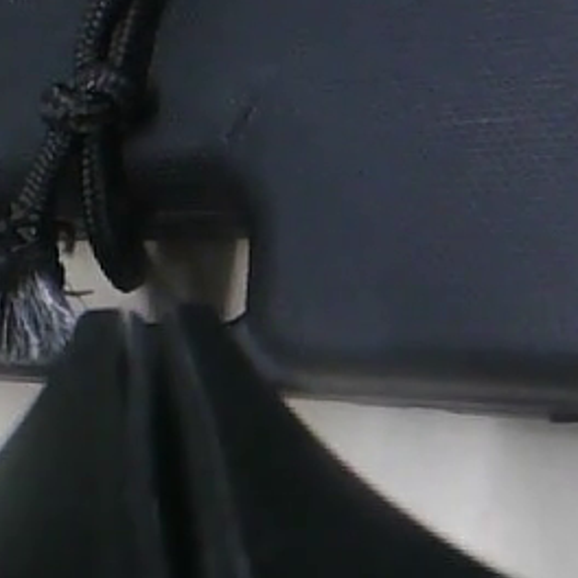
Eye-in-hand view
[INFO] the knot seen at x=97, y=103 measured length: 21 millimeters
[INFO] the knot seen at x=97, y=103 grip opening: 13 millimeters
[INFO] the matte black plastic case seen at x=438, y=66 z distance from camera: 204 millimeters
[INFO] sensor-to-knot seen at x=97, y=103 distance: 224 millimeters
